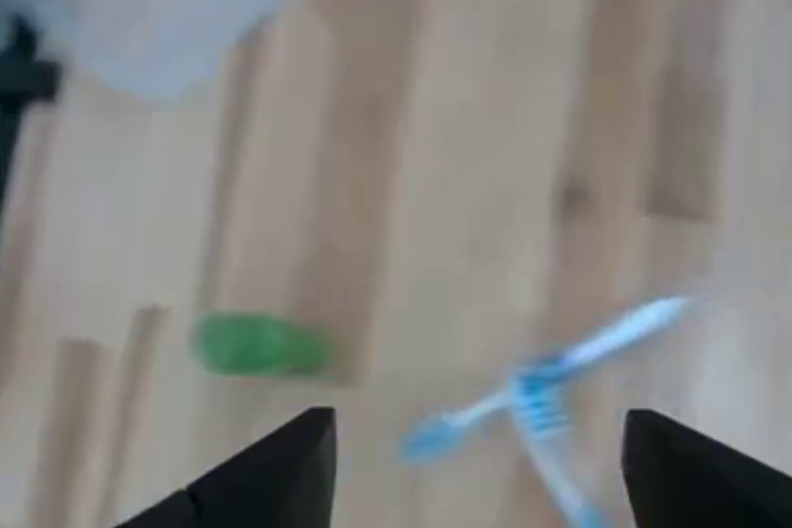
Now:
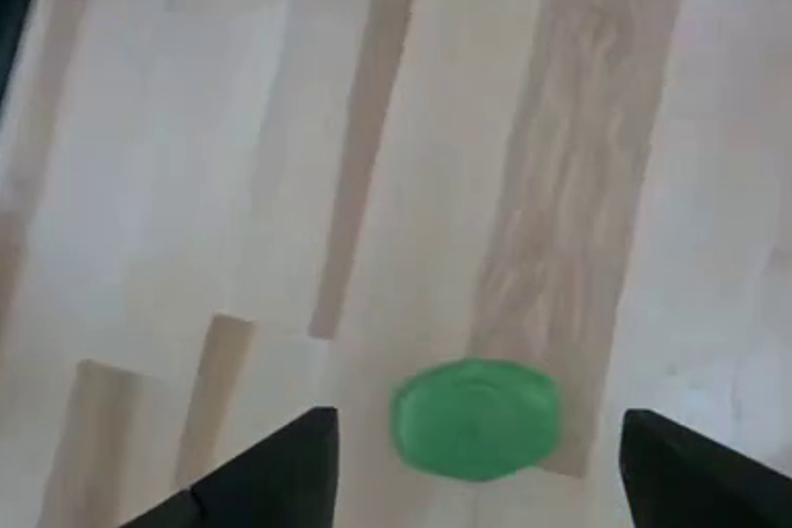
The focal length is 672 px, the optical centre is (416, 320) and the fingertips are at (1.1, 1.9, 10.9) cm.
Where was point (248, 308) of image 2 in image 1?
[158, 299]
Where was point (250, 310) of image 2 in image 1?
[160, 300]
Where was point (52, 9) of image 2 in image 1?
[36, 120]
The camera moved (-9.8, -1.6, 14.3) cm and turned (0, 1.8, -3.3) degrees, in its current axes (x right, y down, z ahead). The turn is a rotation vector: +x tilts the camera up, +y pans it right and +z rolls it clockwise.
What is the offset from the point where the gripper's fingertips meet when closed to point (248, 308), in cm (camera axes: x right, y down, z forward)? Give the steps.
Match in image 1: (158, 299)
Lens distortion: small
Corrected for the turn = (158, 299) rotated by (0, -1.8, 3.3) degrees = (135, 283)
Parallax in x = 135 - 248 = -113 px
Pixels from centre = 135 - 416 = -281 px
Depth = (focal length * move right - pixels from centre * move ahead) / parallax = (672 * (-9.8) - (-281) * 14.3) / (-113) = (-6585.6 - (-4018.3)) / (-113) = -2567.3 / (-113) = 22.7 cm
Right of the camera = (x - centre x) * depth / focal length = (248 - 416) * 22.7 / 672 = -5.7 cm
Down from the camera = (y - centre y) * depth / focal length = (308 - 320) * 22.7 / 672 = -0.4 cm
From the fingertips = (right, down, depth) - fingertips = (-5.7, -0.4, 22.7) - (1.1, 1.9, 10.9) = (-6.8, -2.3, 11.8) cm
Is that point where the fingertips would close? no
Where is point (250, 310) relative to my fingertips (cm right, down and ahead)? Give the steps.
Match in image 1: (160, 300)
Lens distortion: small
Corrected for the turn = (160, 300) rotated by (0, -1.8, 3.3) degrees = (137, 284)
Parallax in x = 137 - 250 = -113 px
Pixels from centre = 137 - 416 = -279 px
Depth = (focal length * move right - pixels from centre * move ahead) / parallax = (672 * (-9.8) - (-279) * 14.3) / (-113) = (-6585.6 - (-3989.7)) / (-113) = -2595.9 / (-113) = 23.0 cm
Right of the camera = (x - centre x) * depth / focal length = (250 - 416) * 23.0 / 672 = -5.7 cm
Down from the camera = (y - centre y) * depth / focal length = (310 - 320) * 23.0 / 672 = -0.3 cm
From the fingertips = (right, down, depth) - fingertips = (-5.7, -0.3, 23.0) - (1.1, 1.9, 10.9) = (-6.8, -2.2, 12.1) cm
Is that point where the fingertips would close? no
